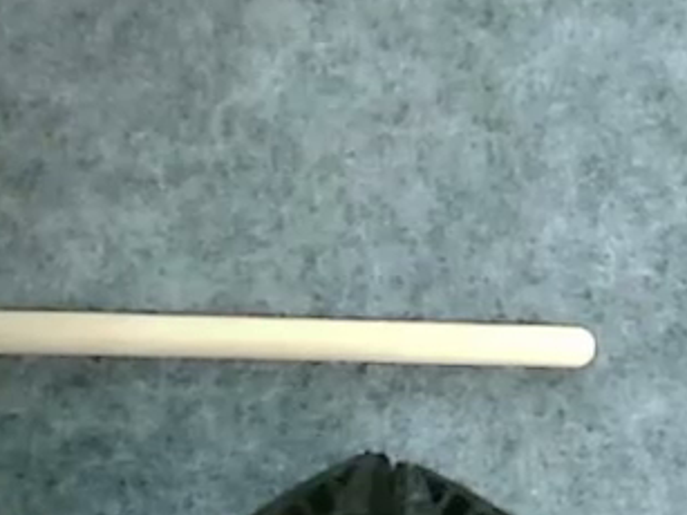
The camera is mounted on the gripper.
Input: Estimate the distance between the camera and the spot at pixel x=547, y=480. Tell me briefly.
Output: Maybe 136 millimetres.
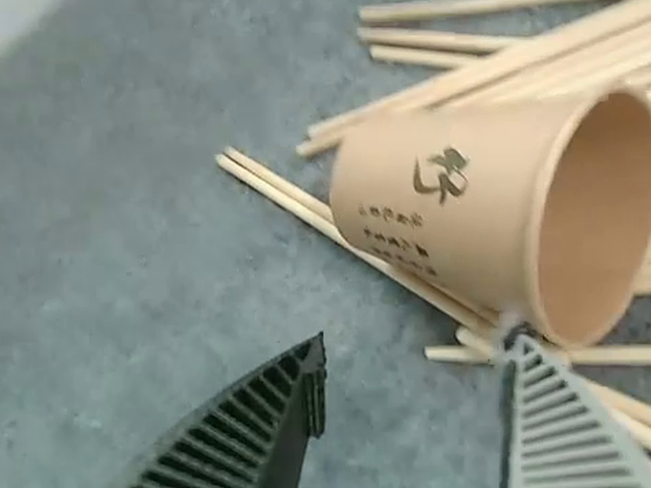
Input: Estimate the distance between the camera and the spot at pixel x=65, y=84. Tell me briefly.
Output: Maybe 424 millimetres.
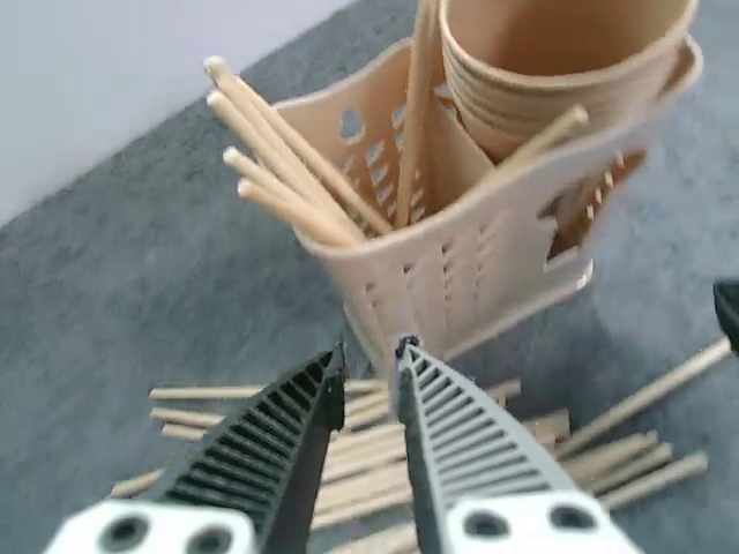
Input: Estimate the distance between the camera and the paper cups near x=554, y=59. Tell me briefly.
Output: Maybe 211 millimetres.
